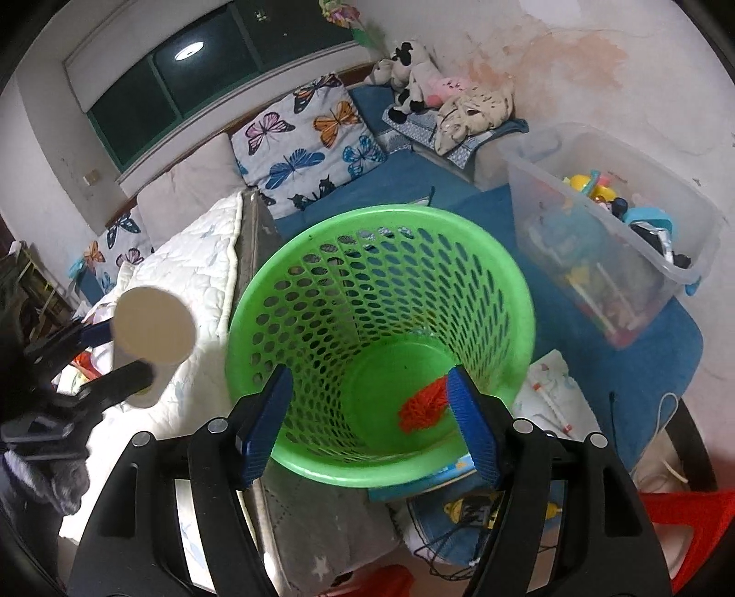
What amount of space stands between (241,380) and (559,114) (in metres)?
0.885

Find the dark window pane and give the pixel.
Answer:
[188, 47]

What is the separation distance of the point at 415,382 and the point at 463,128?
2.266ft

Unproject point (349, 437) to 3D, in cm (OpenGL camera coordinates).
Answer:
(-2.6, -18.8, -34.3)

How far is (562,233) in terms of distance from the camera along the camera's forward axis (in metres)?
0.402

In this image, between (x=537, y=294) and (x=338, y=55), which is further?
(x=338, y=55)

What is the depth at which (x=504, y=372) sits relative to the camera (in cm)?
17.4

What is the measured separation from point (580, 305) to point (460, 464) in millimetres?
369

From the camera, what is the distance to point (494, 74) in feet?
2.101

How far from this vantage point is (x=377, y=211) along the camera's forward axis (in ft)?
0.987

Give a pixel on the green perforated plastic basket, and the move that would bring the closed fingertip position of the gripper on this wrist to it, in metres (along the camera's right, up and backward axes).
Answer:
(285, 294), offset (-0.094, 0.039, -0.178)

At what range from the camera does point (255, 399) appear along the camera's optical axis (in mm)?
90

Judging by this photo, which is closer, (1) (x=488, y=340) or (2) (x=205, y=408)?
(2) (x=205, y=408)

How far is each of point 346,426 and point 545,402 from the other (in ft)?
1.046

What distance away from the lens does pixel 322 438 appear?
248 mm

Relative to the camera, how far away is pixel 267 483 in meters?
0.169

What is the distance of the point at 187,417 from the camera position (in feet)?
0.690

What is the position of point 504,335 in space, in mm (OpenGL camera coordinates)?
(112, -33, -215)

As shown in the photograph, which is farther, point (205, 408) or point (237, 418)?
point (205, 408)
